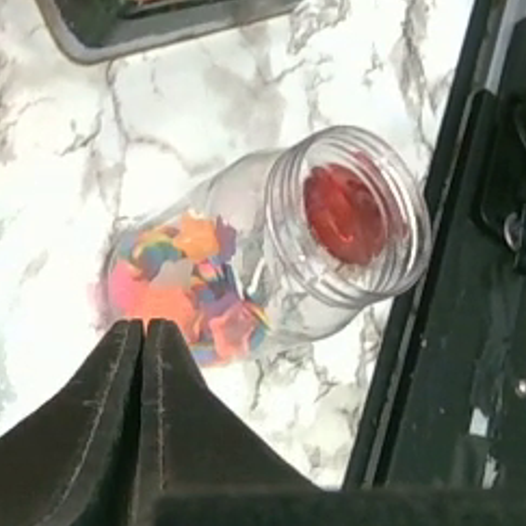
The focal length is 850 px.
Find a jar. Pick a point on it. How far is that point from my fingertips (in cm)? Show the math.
Where the fingertips would meet: at (142, 338), depth ≈ 14.9 cm
Jar: at (271, 254), depth ≈ 27.8 cm
Forward = object depth - fingertip depth = 27.8 - 14.9 = 12.9 cm
Right of the fingertips ≈ 3.7 cm
Down from the fingertips ≈ -1.1 cm
Straight-line distance = √(forward² + right² + down²) = √(12.9² + 3.7² + (-1.1)²) = 13.5 cm
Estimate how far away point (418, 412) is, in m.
0.45
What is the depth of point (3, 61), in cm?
38.0
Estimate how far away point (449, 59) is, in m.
0.56
